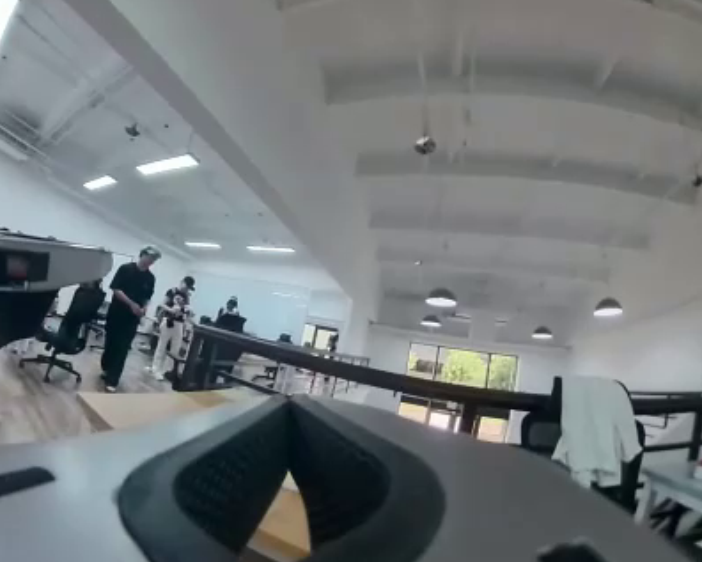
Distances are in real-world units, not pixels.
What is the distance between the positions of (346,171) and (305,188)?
43.99 inches

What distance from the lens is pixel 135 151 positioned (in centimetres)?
334.9

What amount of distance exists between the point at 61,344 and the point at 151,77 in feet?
7.966

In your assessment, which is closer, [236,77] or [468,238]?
[236,77]

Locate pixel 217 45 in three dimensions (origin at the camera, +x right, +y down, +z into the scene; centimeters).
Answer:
(-77.9, -154.3, 123.1)

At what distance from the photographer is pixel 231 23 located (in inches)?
49.79

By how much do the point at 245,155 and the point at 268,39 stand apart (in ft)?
3.380

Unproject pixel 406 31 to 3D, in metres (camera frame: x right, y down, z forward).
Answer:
(0.601, -2.107, 1.829)

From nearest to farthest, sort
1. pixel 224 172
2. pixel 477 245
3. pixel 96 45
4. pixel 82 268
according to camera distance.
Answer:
pixel 82 268
pixel 96 45
pixel 224 172
pixel 477 245

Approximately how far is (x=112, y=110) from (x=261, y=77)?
2837 mm

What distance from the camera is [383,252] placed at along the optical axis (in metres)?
5.796

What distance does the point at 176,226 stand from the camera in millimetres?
5290

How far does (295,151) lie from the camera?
93.11 inches

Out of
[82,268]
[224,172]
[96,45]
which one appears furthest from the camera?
[224,172]

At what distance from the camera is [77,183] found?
11.329 ft

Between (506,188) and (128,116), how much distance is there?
5.492 meters

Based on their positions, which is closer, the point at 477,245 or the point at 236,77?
the point at 236,77

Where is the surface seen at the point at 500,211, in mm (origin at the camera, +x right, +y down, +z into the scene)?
(2411, -1054, 4125)

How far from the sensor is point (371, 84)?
8.028ft

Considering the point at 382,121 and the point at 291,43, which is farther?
the point at 382,121

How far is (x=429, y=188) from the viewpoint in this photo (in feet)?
12.950

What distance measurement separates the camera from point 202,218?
5.396m

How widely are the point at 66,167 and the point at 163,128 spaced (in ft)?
9.563
